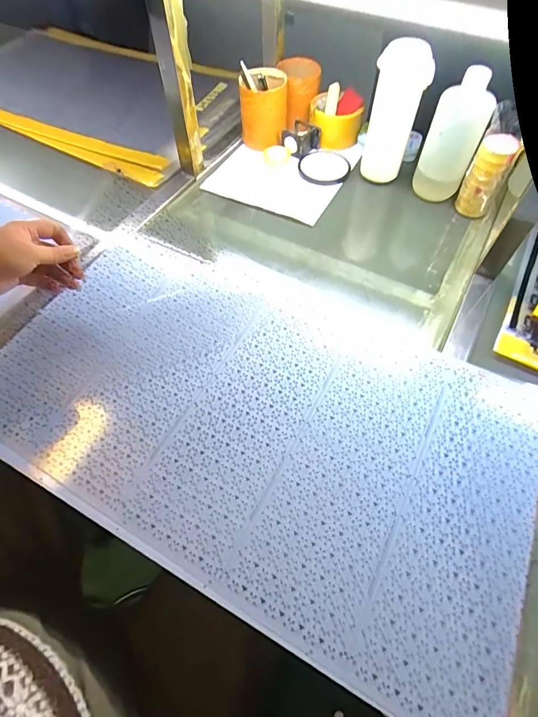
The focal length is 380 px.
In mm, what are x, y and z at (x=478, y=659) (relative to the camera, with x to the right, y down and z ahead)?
(170, 246, 306)

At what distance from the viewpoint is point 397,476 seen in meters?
0.384

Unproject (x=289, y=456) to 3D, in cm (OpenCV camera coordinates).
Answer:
(2.1, 10.3, 39.7)

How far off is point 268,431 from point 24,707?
0.275 metres

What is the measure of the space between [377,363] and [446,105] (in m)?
0.386

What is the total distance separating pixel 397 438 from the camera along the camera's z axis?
0.406 meters

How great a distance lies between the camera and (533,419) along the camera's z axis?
1.337 feet

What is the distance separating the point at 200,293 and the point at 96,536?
37.4 centimetres

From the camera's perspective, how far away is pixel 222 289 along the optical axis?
0.496 metres

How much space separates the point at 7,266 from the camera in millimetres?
394

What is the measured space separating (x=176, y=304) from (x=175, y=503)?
240mm

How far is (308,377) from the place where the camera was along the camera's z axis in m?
0.446

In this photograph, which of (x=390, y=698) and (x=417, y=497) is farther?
(x=417, y=497)

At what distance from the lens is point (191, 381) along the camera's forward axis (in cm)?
44.5

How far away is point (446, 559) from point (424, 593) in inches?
1.47

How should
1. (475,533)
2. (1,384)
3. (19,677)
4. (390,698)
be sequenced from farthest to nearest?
(1,384)
(475,533)
(390,698)
(19,677)

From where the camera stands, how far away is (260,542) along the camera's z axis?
1.161 ft

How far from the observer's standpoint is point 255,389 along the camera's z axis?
17.23 inches

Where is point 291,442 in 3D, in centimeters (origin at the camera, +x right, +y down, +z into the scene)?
(2.4, 9.1, 40.5)

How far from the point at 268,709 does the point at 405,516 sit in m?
0.573

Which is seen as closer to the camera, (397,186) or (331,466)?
(331,466)

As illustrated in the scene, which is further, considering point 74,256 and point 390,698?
point 74,256

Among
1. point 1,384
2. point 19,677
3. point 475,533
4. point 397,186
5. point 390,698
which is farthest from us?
point 397,186
